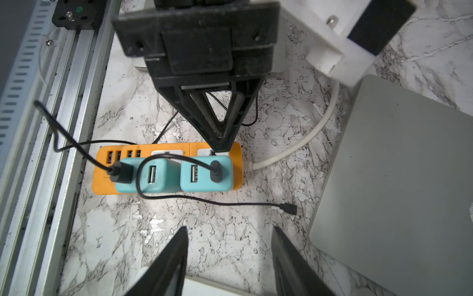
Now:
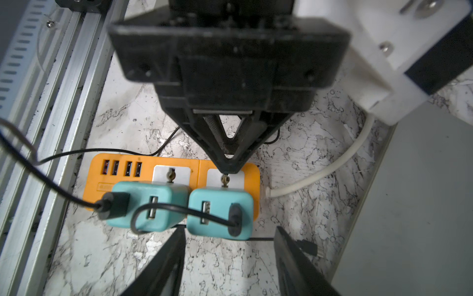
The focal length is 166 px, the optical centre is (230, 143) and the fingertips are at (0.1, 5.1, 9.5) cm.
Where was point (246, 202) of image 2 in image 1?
[226, 161]
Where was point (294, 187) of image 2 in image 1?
[273, 159]
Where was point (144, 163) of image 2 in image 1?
[143, 150]
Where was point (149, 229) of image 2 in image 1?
[151, 191]
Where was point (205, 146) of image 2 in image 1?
[196, 124]
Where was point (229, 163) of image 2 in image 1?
[220, 141]
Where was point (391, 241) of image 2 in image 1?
[357, 194]
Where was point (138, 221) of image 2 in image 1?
[141, 184]
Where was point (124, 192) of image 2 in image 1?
[128, 164]
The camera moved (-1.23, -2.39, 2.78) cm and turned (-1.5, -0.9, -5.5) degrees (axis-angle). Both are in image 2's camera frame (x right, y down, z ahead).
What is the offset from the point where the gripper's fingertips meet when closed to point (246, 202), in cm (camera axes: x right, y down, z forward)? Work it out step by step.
In image 1: (226, 161)
Lens distortion: small
With the camera's turn undone = (226, 161) rotated by (1.5, 0.9, 5.5) degrees = (227, 156)
Shift in y = 156 − 202 = -46 px
Pixels from centre = 156 − 143 = 13 px
Depth = (focal length × move down − pixels from centre × move ahead) / shift = (166 × (-2.39) − 13 × 2.78) / (-46) = (-396.74 − 36.14) / (-46) = -432.88 / (-46) = 9.4 cm
Right of the camera ≈ 0.9 cm
Down from the camera ≈ 3.1 cm
From the fingertips = (right, down, depth) − fingertips = (0.9, 3.1, 9.4) − (0.1, 5.1, 9.5) = (0.8, -2.0, -0.1) cm
Would closing now pinch that exact spot? no
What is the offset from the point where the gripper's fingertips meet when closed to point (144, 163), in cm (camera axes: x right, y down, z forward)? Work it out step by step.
In image 1: (143, 150)
Lens distortion: small
With the camera's turn undone = (143, 150) rotated by (1.5, 0.9, 5.5) degrees = (146, 137)
Shift in y = 137 − 163 = -26 px
Pixels from centre = 137 − 143 = -6 px
Depth = (focal length × move down − pixels from centre × move ahead) / shift = (166 × (-2.39) − (-6) × 2.78) / (-26) = (-396.74 − (-16.68)) / (-26) = -380.06 / (-26) = 14.6 cm
Right of the camera ≈ -7.6 cm
Down from the camera ≈ 1.6 cm
From the fingertips = (right, down, depth) − fingertips = (-7.6, 1.6, 14.6) − (0.1, 5.1, 9.5) = (-7.7, -3.5, 5.1) cm
Would closing now pinch that exact spot? no
